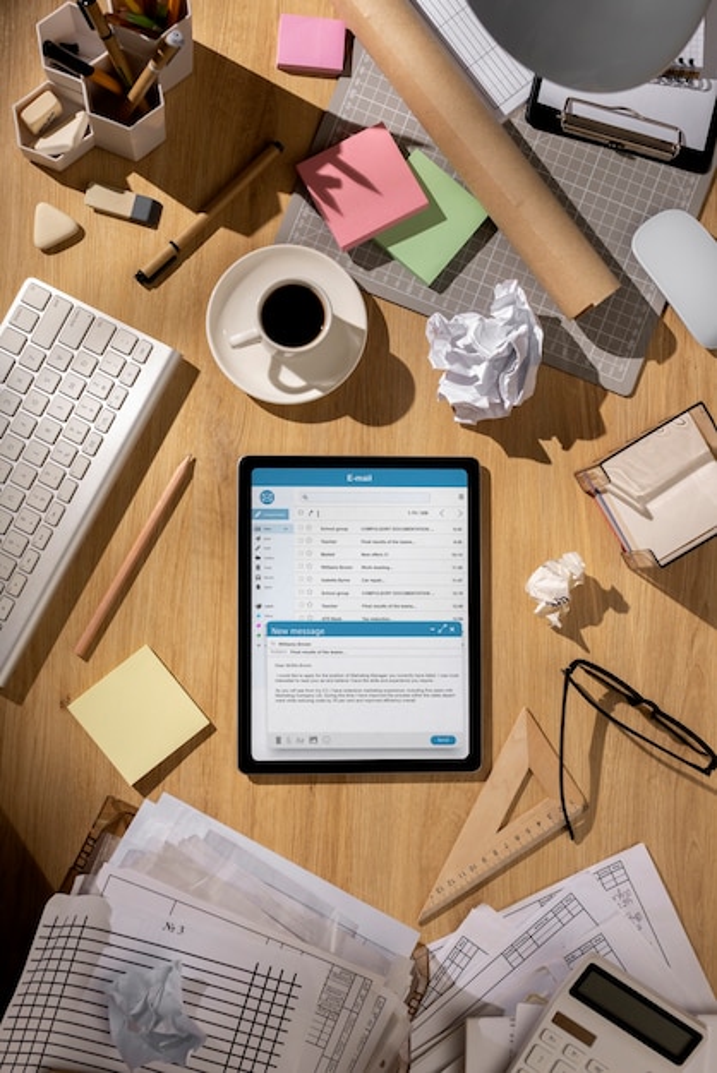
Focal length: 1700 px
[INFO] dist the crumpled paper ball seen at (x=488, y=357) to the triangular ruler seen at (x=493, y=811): 34 cm.
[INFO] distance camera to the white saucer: 129 cm.
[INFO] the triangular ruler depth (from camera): 130 cm.
